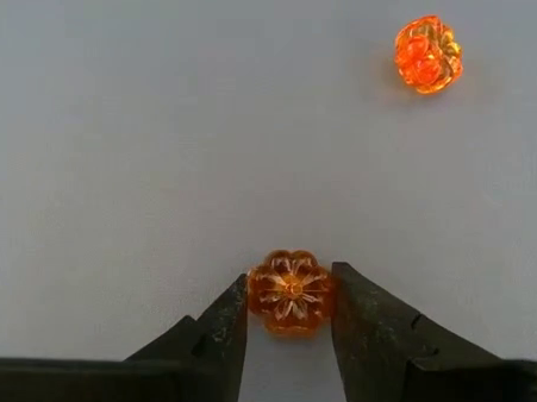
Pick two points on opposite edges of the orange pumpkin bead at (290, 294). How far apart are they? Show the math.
Actual span ~ 2.2 cm
Endpoints: (290, 251), (290, 337)
Apparent span = 337 - 251 = 86 px
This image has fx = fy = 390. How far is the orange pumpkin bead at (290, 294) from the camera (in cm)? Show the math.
Distance from the camera = focal length * actual span / apparent span = 390 * 2.2 / 86 = 10.0 cm
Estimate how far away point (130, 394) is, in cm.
3.5
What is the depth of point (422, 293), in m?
0.11
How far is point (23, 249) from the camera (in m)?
0.11
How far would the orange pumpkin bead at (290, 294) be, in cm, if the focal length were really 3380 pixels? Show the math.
Distance from the camera = focal length * actual span / apparent span = 3380 * 2.2 / 86 = 86.5 cm
